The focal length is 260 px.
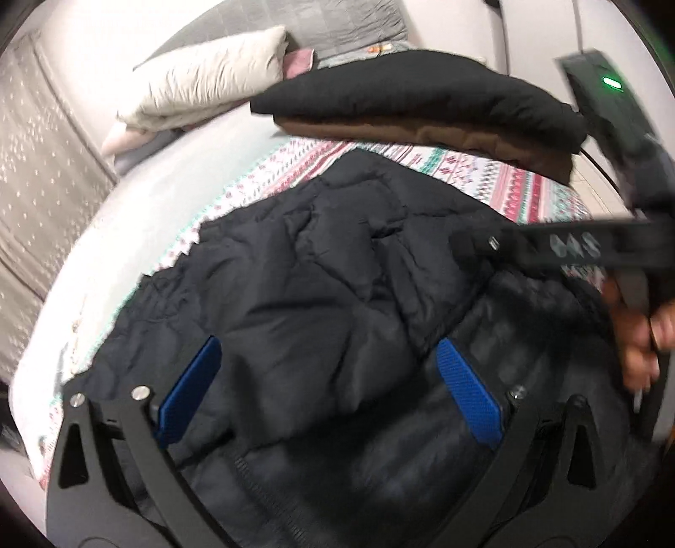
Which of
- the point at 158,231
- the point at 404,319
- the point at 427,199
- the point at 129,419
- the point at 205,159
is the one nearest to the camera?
the point at 129,419

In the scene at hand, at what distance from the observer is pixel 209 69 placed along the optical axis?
2.670 feet

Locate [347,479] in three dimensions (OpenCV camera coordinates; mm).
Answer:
(12, 139, 130)

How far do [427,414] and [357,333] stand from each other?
0.07m

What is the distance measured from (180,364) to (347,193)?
0.773 feet

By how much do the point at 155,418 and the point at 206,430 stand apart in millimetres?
134

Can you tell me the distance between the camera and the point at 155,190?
0.63 metres

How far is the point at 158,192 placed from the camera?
0.61 meters

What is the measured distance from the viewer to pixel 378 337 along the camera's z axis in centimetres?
16.3

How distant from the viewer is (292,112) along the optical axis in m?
0.42

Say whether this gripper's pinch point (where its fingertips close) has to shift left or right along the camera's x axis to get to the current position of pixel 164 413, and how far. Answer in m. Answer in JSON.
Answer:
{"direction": "left", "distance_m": 0.049}

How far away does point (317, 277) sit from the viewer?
198mm

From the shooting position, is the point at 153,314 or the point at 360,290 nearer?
the point at 360,290

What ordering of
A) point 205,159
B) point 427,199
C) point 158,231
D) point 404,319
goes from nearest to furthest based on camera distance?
1. point 404,319
2. point 427,199
3. point 158,231
4. point 205,159

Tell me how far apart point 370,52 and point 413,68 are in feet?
3.57

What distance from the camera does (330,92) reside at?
369 millimetres

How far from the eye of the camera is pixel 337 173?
1.015 feet

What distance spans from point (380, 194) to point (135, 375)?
0.35 meters

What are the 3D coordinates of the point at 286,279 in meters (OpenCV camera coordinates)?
(-0.032, 0.007, 0.194)

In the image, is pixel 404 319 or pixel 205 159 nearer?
pixel 404 319

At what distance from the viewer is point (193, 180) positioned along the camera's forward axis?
21.52 inches

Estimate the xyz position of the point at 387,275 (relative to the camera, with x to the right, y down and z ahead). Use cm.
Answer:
(4.4, 0.5, 19.4)

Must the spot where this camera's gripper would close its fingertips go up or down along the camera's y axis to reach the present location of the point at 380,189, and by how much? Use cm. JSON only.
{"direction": "up", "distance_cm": 11.9}

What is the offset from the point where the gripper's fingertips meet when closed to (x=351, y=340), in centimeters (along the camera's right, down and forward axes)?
(1.4, 1.2, 3.6)

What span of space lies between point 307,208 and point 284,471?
0.26 m

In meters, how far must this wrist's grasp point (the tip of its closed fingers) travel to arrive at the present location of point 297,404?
0.05

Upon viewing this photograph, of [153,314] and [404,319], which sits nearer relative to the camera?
[404,319]
